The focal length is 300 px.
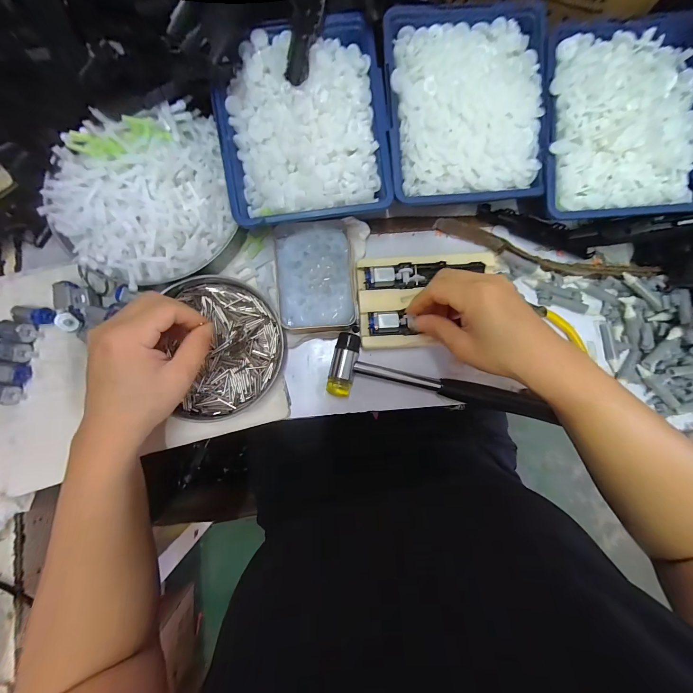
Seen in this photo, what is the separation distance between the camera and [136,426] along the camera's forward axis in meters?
0.206

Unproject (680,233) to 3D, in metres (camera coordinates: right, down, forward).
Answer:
(0.299, -0.101, 0.271)

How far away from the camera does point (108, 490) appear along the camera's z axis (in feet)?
0.709

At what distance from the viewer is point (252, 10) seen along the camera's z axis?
0.816 ft

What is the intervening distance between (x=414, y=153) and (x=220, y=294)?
0.732 ft

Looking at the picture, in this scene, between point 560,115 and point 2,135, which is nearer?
point 560,115

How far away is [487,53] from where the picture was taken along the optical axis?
26.0 centimetres

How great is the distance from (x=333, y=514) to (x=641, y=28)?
567mm

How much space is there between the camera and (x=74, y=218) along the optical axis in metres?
0.247

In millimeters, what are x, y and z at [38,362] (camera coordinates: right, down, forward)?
(-301, 16, 296)

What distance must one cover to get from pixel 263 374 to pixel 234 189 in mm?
168

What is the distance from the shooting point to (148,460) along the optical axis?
0.680 metres

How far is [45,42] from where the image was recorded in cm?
24.0

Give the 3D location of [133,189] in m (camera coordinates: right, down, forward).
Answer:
(-0.175, -0.130, 0.250)

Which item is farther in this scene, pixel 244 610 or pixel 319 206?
pixel 244 610

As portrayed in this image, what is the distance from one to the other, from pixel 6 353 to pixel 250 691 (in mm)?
382

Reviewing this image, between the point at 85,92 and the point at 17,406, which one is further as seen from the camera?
the point at 17,406

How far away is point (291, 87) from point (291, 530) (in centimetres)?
44.3

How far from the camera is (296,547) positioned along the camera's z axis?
0.351 metres

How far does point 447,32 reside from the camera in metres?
0.266

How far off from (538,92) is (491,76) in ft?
0.154
